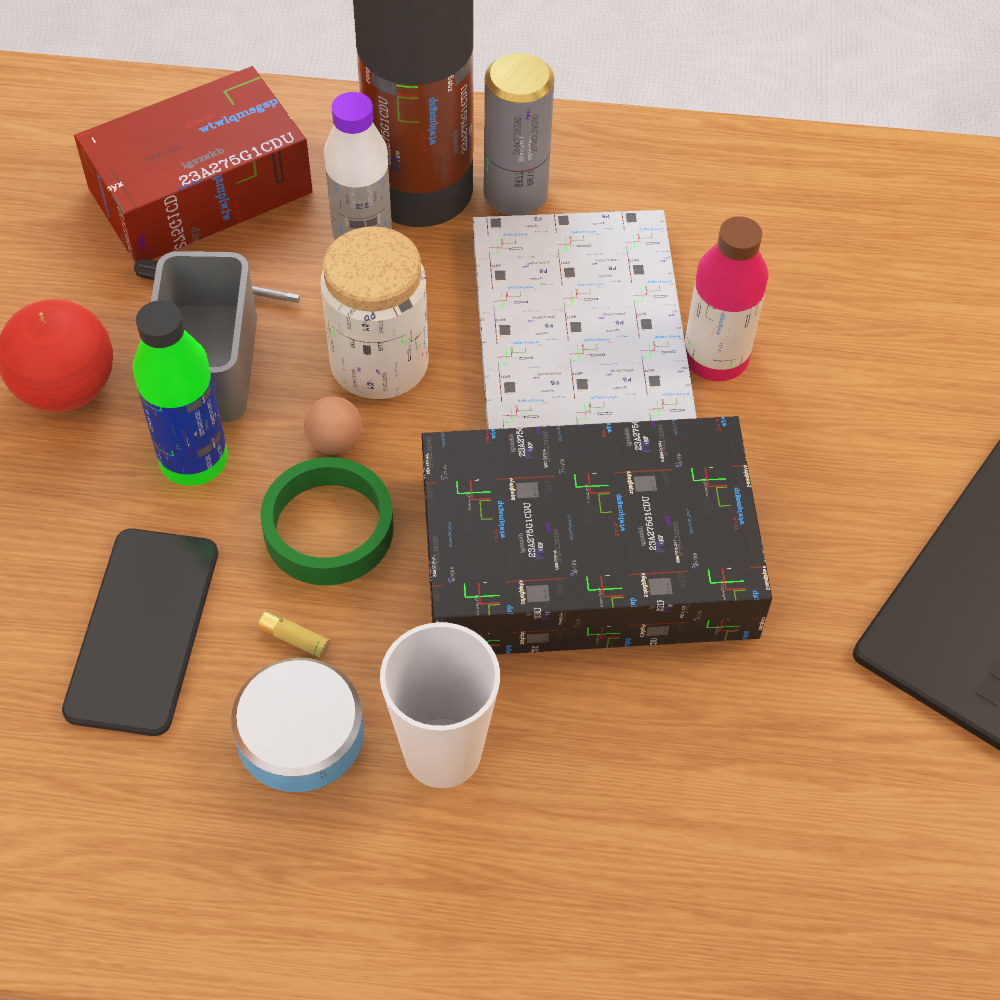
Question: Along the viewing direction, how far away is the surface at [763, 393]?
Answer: About 1.278 metres

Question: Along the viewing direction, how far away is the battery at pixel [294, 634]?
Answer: About 1.144 metres

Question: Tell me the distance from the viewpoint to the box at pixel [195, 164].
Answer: About 1.312 metres

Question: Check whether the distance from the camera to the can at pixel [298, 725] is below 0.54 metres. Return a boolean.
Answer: False

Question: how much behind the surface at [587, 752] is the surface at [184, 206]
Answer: About 0.198 metres

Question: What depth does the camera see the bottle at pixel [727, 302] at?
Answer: About 1.204 metres

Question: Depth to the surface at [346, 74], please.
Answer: About 2.664 metres

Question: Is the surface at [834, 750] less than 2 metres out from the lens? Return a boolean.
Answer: True

